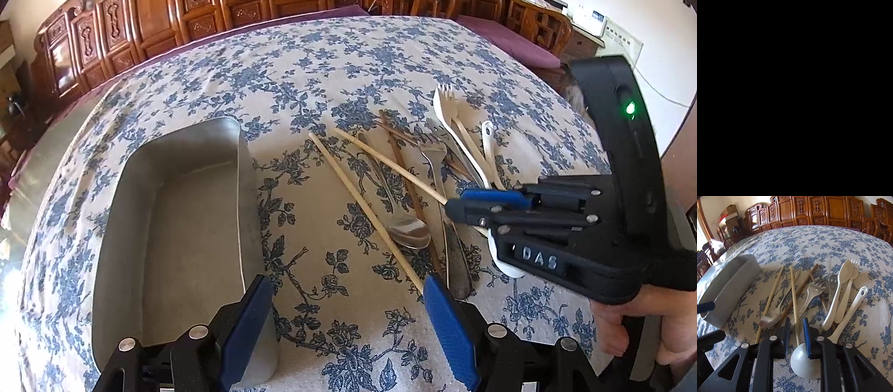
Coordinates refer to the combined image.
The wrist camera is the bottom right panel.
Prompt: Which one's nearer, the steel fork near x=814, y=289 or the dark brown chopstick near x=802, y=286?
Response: I'd say the steel fork.

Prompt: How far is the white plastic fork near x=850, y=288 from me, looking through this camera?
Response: Approximately 0.147m.

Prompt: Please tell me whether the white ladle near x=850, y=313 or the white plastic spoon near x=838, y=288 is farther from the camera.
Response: The white plastic spoon, I'd say.

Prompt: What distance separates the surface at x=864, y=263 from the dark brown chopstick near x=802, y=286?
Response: ~0.190m

